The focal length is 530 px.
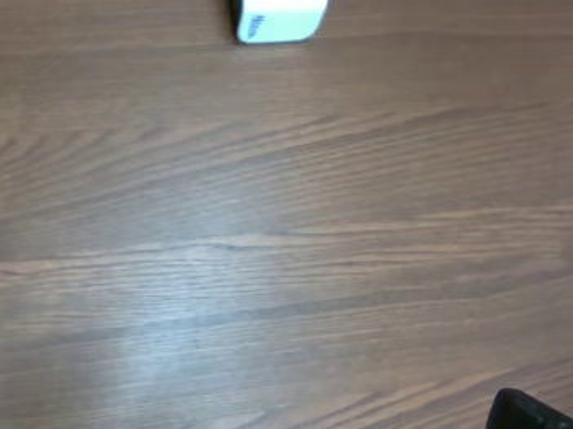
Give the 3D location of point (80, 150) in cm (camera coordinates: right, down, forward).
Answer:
(-20.0, -6.2, 49.3)

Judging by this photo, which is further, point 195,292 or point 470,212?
point 470,212

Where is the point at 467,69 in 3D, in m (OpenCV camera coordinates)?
(0.205, -0.168, 0.660)

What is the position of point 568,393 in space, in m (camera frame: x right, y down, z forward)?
(0.278, 0.180, 0.575)

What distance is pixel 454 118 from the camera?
63.4cm

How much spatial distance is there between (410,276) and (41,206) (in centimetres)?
36.9

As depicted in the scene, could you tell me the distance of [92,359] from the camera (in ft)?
1.453

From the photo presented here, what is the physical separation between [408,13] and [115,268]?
453 millimetres

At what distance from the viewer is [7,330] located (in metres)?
0.427

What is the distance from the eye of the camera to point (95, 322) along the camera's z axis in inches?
17.82

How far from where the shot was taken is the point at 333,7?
0.631 metres

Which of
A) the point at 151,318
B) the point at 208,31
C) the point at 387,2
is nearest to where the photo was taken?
the point at 151,318

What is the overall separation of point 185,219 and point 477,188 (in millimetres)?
322

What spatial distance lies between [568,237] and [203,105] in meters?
0.422

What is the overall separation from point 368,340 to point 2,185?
378mm

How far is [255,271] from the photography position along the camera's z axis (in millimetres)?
512

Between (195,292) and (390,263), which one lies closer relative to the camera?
(195,292)

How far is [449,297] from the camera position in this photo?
566 millimetres

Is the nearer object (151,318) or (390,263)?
(151,318)

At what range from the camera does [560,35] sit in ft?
2.356

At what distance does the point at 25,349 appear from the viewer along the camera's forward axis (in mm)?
428

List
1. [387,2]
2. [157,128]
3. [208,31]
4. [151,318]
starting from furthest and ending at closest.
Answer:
[387,2] > [208,31] > [157,128] > [151,318]

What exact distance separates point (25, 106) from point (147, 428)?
325mm
